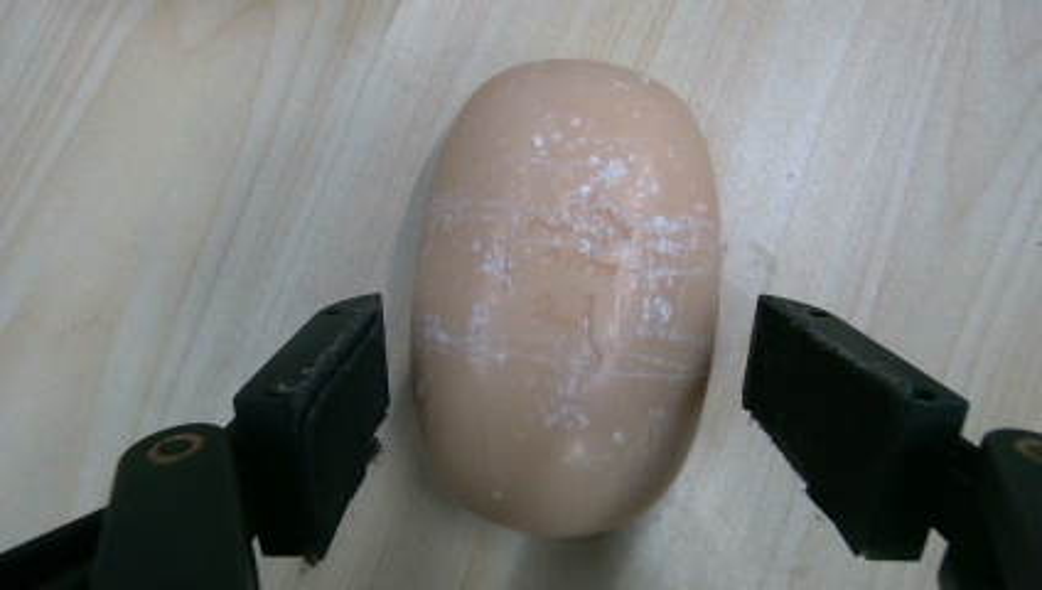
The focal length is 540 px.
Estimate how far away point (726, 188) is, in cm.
12.2
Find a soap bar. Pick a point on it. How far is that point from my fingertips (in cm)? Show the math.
Where the fingertips would meet: at (566, 330), depth: about 11.4 cm
Soap bar: at (566, 303), depth: about 9.1 cm
Forward = object depth - fingertip depth = 9.1 - 11.4 = -2.3 cm
Right of the fingertips: about -0.2 cm
Down from the fingertips: about -0.6 cm
Total distance = sqrt(forward^2 + right^2 + down^2) = sqrt((-2.3)^2 + (-0.2)^2 + (-0.6)^2) = 2.4 cm
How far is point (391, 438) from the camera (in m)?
0.12
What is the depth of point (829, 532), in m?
0.12
